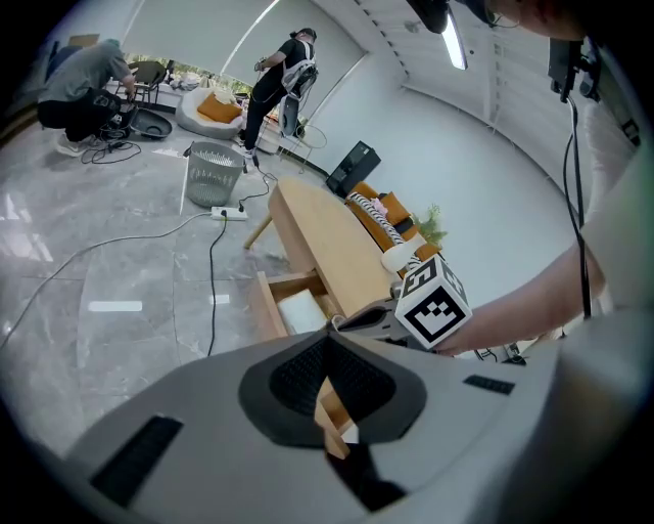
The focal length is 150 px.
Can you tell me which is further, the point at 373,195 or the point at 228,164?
the point at 373,195

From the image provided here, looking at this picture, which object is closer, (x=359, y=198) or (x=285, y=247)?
(x=285, y=247)

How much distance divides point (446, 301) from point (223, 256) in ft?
2.779

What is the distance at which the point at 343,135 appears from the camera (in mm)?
2749

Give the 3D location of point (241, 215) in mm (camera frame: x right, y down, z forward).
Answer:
(-543, -277, 905)

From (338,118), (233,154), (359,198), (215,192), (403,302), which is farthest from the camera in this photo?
(338,118)

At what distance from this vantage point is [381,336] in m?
0.182

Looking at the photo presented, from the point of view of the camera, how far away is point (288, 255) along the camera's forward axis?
20.16 inches

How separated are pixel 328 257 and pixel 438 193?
248.2cm

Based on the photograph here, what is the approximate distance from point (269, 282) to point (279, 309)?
0.062m

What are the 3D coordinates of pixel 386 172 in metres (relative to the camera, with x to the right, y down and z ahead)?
(1.115, -1.574, 2.505)

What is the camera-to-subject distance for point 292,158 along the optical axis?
2771 mm

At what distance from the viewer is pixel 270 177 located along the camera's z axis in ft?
5.209

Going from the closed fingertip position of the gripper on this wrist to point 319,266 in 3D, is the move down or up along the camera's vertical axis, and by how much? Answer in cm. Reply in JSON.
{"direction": "up", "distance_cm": 3.3}

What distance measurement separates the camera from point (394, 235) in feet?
5.990

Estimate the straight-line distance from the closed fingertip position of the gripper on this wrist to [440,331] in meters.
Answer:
0.125

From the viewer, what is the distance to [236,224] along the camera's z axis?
0.865 metres

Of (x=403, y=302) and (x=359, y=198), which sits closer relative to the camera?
(x=403, y=302)

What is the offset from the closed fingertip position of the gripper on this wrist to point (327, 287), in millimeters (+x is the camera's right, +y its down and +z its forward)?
(-4, 14, 245)

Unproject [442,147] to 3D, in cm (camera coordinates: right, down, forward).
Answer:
(189.5, -178.9, 181.5)

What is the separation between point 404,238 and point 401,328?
2.190m

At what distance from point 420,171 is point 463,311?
284.5 cm

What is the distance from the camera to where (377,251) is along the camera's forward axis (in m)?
0.729

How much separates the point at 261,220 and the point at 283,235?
630 millimetres

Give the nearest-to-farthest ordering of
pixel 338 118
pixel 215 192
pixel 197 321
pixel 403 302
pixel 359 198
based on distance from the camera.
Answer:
pixel 403 302
pixel 197 321
pixel 215 192
pixel 359 198
pixel 338 118

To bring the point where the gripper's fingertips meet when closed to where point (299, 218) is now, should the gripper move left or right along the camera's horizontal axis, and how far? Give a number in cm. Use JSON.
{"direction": "left", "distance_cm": 8.7}

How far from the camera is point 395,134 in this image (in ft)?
7.634
